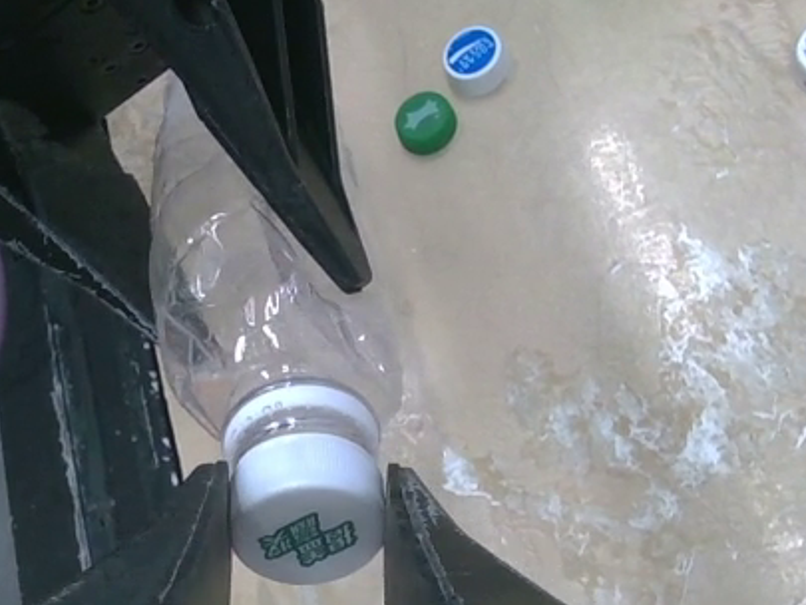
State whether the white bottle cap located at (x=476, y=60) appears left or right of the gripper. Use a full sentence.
Compared with the jaws, the white bottle cap located at (x=476, y=60) is off to the right.
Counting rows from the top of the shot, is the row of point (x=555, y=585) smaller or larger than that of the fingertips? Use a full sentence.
The row number is larger for point (x=555, y=585).
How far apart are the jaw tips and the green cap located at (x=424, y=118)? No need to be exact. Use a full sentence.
Measured from the fingertips, the green cap located at (x=424, y=118) is 29cm away.
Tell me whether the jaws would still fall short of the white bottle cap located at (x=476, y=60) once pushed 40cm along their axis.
Nope
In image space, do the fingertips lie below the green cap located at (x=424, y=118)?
Yep.
